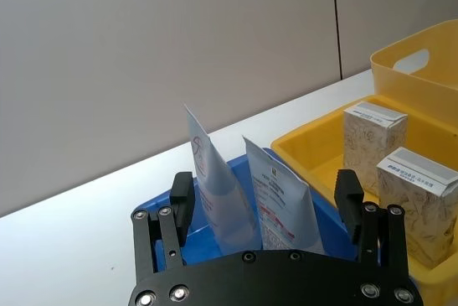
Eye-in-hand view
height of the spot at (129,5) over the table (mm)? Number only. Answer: 237
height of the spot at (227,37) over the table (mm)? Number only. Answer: 157
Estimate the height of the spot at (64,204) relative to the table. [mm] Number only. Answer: 0
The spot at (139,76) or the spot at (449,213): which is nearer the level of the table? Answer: spot at (449,213)
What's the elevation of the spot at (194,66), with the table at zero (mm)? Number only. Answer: 125
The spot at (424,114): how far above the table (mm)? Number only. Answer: 85
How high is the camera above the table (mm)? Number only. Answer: 305
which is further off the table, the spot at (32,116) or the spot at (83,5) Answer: spot at (83,5)
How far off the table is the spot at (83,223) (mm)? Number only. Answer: 0
